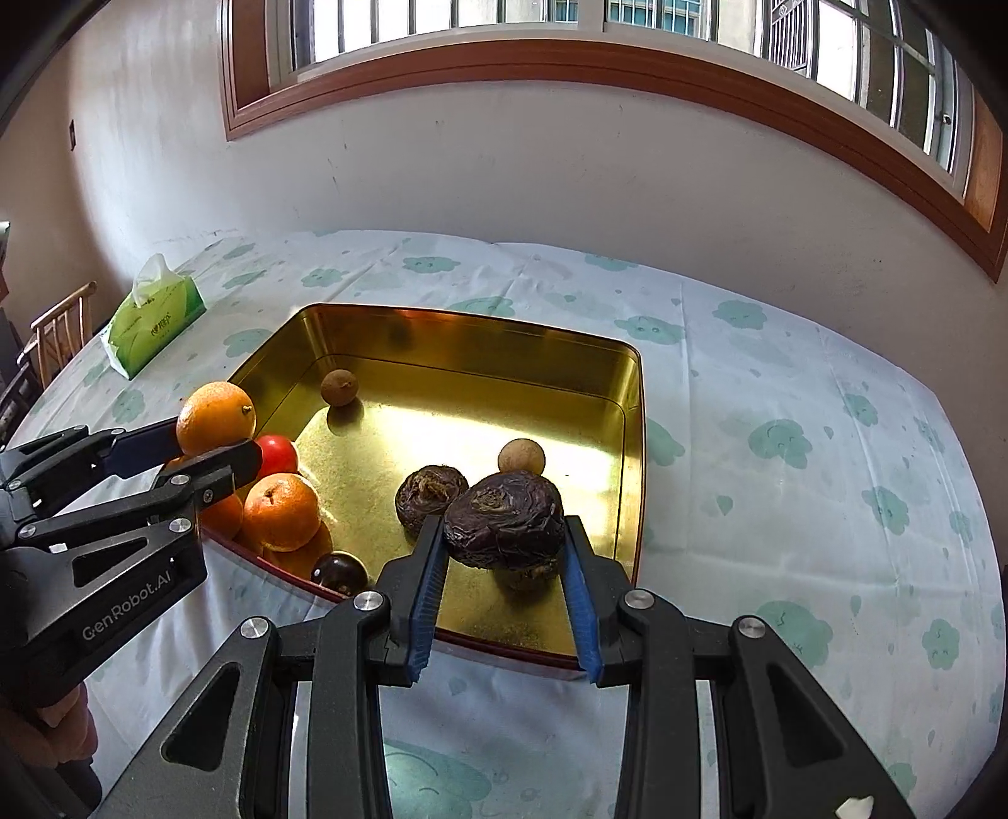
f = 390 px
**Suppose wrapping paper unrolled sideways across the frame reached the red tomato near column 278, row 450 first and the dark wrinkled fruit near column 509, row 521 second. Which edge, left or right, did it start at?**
Left.

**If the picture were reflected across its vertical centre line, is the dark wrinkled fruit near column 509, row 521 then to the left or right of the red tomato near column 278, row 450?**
Left.

